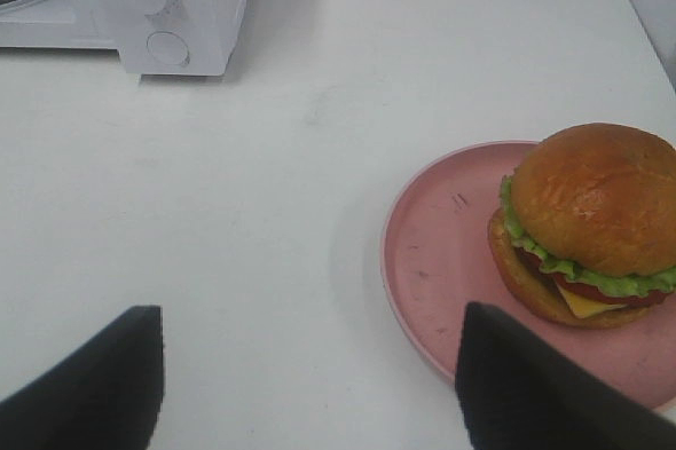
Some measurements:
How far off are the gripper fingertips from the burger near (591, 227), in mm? 219 mm
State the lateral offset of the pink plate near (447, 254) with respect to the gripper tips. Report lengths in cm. right 9.9 cm
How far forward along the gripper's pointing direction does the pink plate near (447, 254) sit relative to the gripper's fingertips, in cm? 24.6 cm
